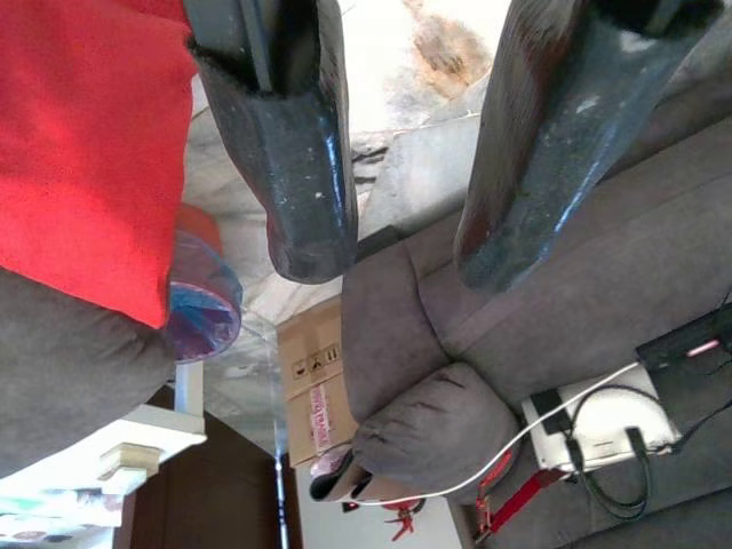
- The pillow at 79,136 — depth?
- 36.7 cm.
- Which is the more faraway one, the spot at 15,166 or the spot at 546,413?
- The spot at 546,413.
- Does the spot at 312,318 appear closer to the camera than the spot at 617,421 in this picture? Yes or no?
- No.
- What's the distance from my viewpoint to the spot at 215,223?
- 101.5 cm.
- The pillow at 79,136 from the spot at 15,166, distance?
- 5.7 cm.
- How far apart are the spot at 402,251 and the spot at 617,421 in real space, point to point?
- 59.6 cm.
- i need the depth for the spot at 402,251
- 104.8 cm.
